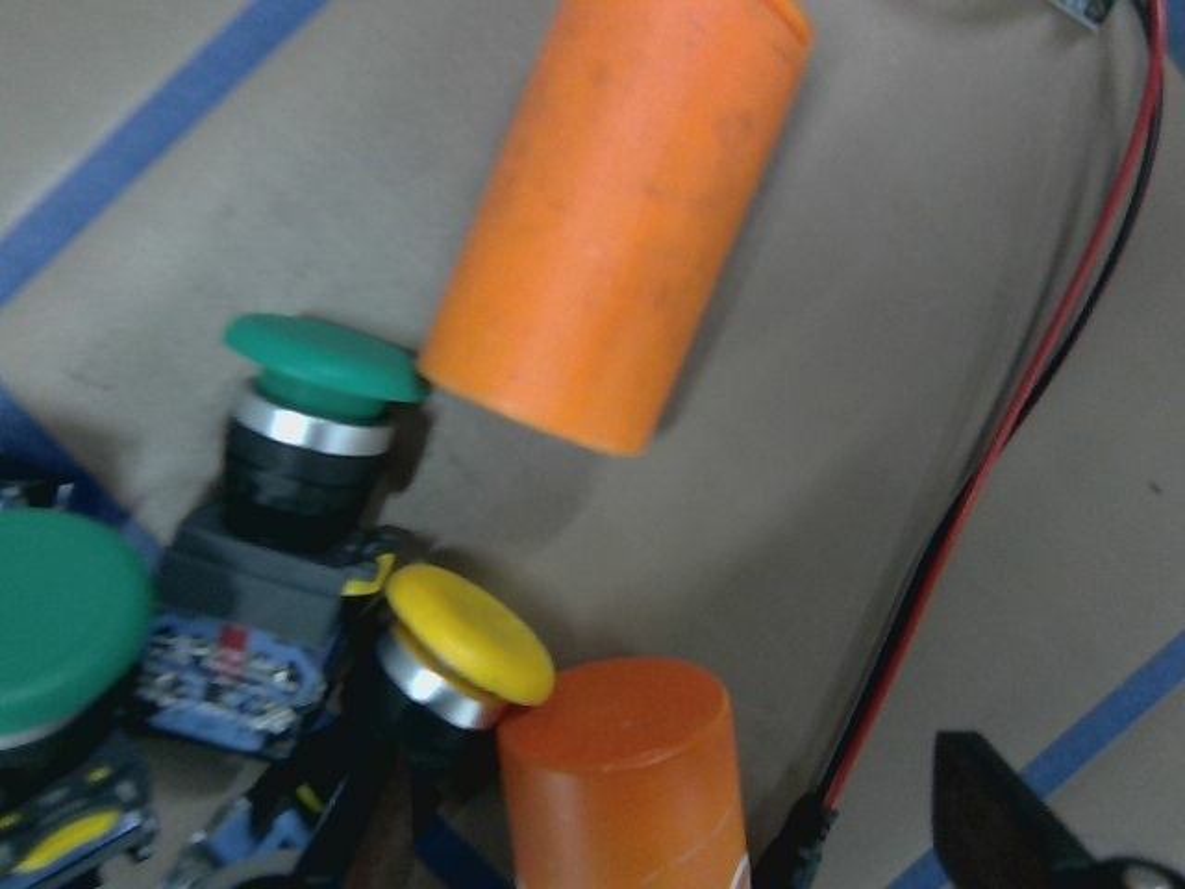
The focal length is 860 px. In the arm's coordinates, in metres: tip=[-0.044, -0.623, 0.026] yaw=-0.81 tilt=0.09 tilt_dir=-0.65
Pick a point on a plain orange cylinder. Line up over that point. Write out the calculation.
Plain orange cylinder: pixel (656, 100)
Going straight down, the gripper lands at: (664, 755)
Error right in the picture ≈ -0.001 m
Error up in the picture ≈ 0.114 m
Picture right, in the arm's axes = (cos(yaw), sin(yaw)) = (cos(-0.81), sin(-0.81)) = (0.689, -0.724)
Picture up, in the arm's axes = (-sin(yaw), cos(yaw)) = (0.724, 0.689)
Move = error right × picture right + error up × picture up = -0.001 × (0.689, -0.724) + 0.114 × (0.724, 0.689) = (0.082, 0.079) m
New position = tip + move = (-0.044, -0.623) + (0.082, 0.079) = (0.038, -0.544) m
Distance to move = √(0.082² + 0.079²) = 0.114 m
Already lined up (within 0.02 m)? 0.114 ≥ 0.02, so no
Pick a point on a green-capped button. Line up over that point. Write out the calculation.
Green-capped button: pixel (330, 371)
Going straight down, the gripper lands at: (664, 755)
Error right in the picture ≈ -0.056 m
Error up in the picture ≈ 0.073 m
Picture right, in the arm's axes = (cos(yaw), sin(yaw)) = (cos(-0.81), sin(-0.81)) = (0.689, -0.724)
Picture up, in the arm's axes = (-sin(yaw), cos(yaw)) = (0.724, 0.689)
Move = error right × picture right + error up × picture up = -0.056 × (0.689, -0.724) + 0.073 × (0.724, 0.689) = (0.014, 0.091) m
New position = tip + move = (-0.044, -0.623) + (0.014, 0.091) = (-0.030, -0.532) m
Distance to move = √(0.014² + 0.091²) = 0.092 m
Already lined up (within 0.02 m)? 0.092 ≥ 0.02, so no
